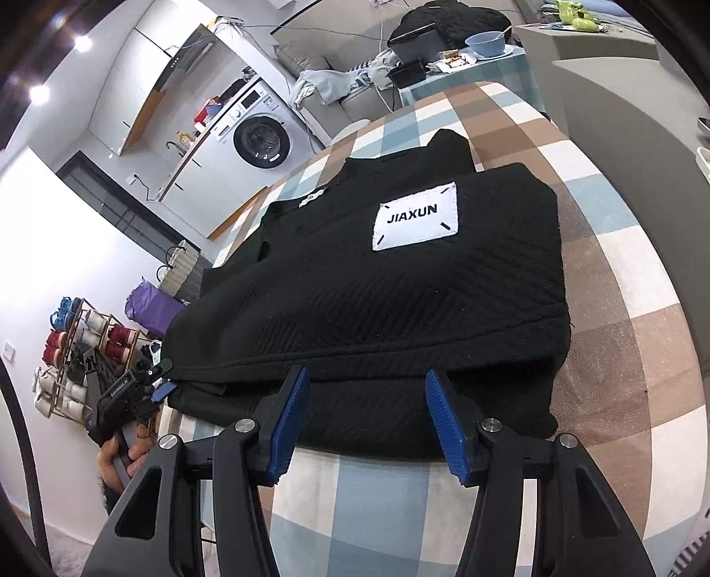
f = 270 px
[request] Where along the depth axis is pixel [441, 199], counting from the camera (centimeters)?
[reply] 14.4 centimeters
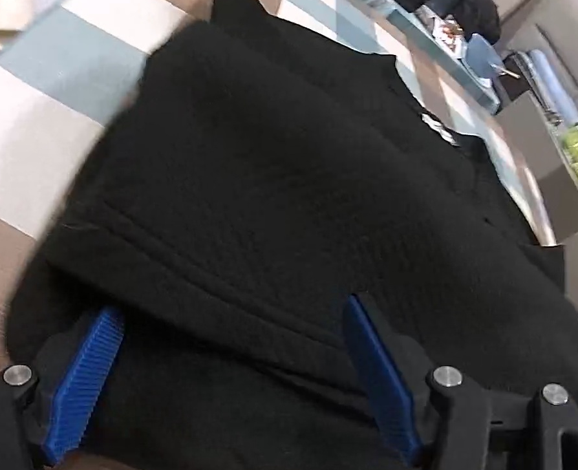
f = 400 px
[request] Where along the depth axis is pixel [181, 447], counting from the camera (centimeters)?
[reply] 11.7 centimeters
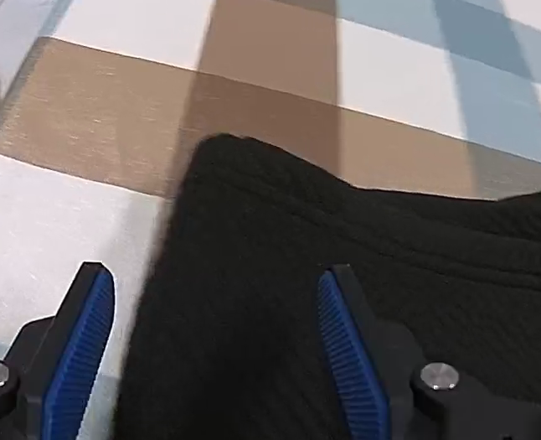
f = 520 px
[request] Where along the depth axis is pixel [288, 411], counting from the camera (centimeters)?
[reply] 14.9 centimeters
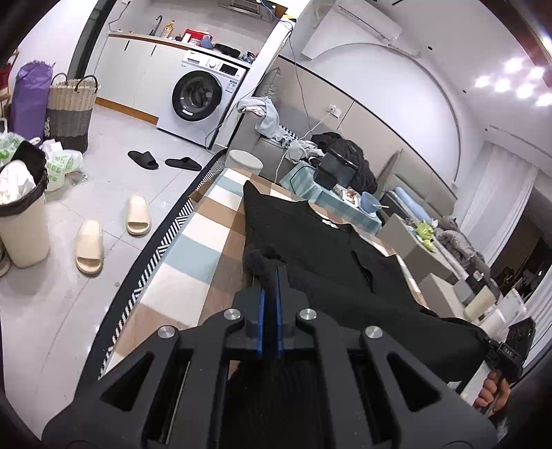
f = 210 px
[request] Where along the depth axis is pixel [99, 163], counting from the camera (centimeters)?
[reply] 103.5 centimeters
